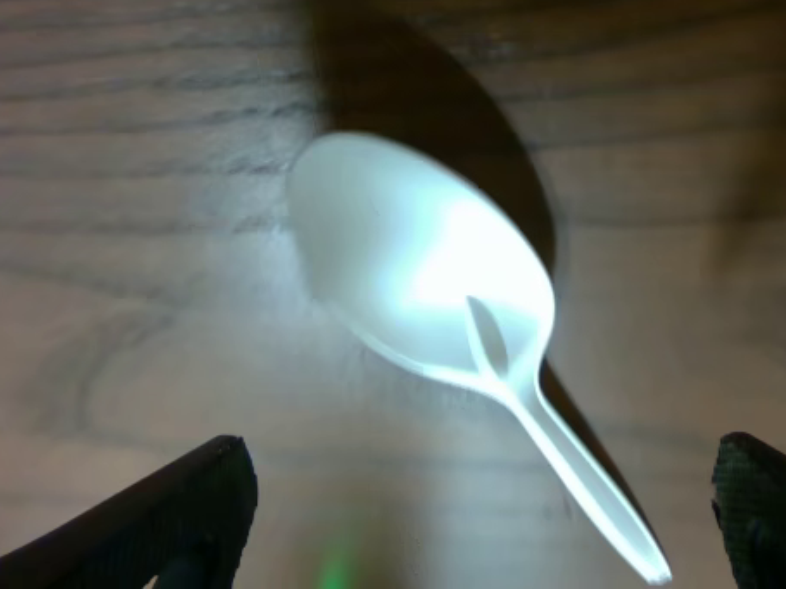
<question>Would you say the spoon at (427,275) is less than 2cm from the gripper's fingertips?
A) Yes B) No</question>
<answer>B)</answer>
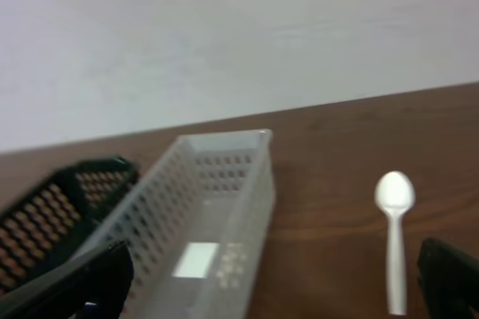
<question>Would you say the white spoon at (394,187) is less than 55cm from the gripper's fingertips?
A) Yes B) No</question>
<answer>A)</answer>
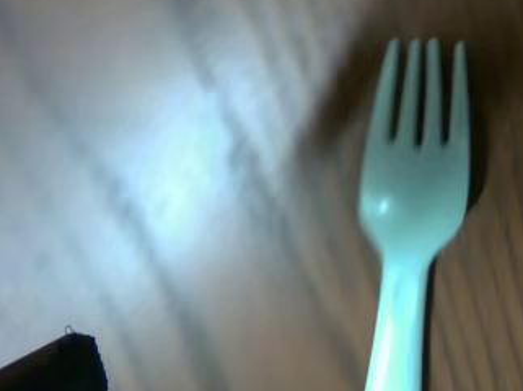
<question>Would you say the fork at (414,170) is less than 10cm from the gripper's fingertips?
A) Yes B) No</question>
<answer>A)</answer>
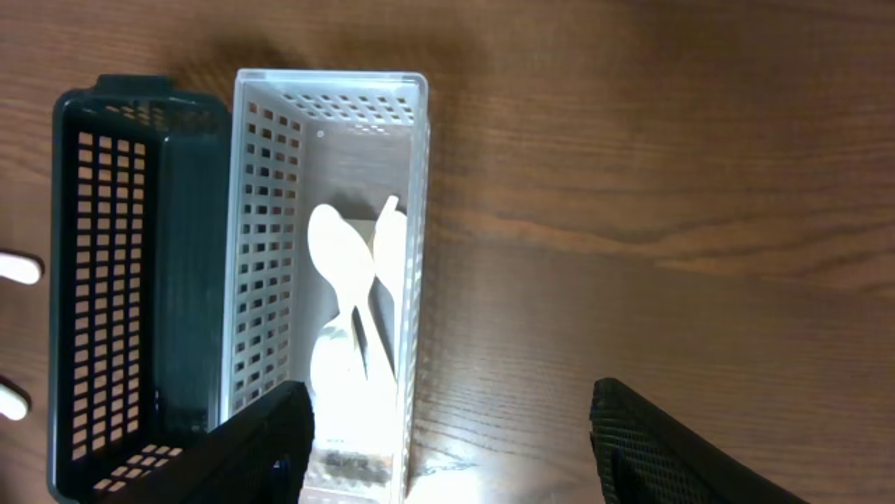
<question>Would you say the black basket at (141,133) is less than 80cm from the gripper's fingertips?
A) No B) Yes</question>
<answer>B)</answer>
